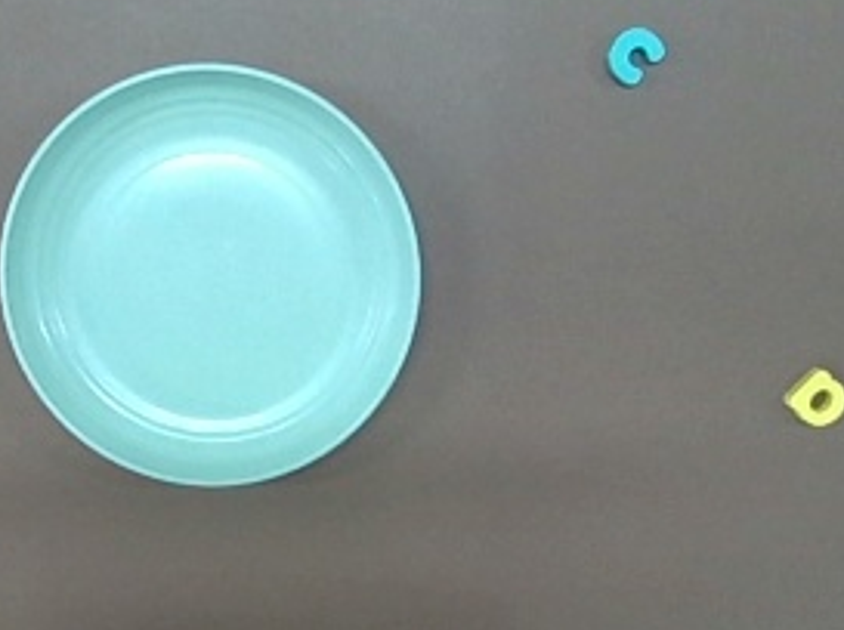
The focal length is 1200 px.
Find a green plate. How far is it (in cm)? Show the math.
Location: (214, 273)
Edges: (210, 66), (210, 486)
Size in the image = 486 - 66 = 420 px
Real size ~ 19.6 cm
Depth = focal length * real size / size in the image = 1200 * 19.6 / 420 = 56.0 cm
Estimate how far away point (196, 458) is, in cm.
58.6
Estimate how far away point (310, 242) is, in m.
0.57
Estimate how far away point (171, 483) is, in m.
0.59
